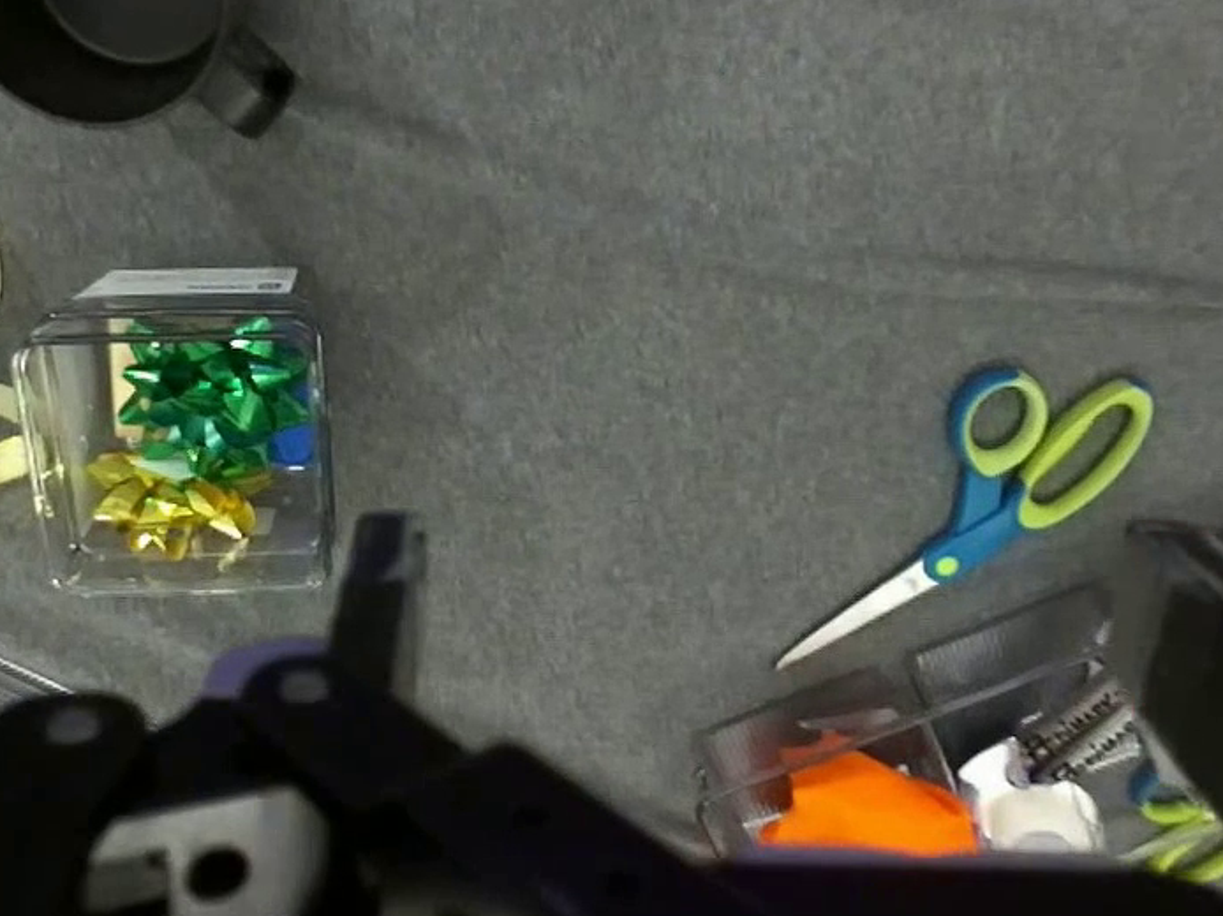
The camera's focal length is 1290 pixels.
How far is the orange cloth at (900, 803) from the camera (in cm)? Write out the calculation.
Physical size ≈ 8.1 cm
Edges: (792, 797), (966, 808)
Size in the image = √((966 − 792)² + (808 − 797)²) = 174 px
Depth = focal length × physical size ÷ size in the image = 1290 × 8.1 ÷ 174 = 60.1 cm
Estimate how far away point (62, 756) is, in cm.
10.1
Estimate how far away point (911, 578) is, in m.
0.61
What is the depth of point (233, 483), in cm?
48.1
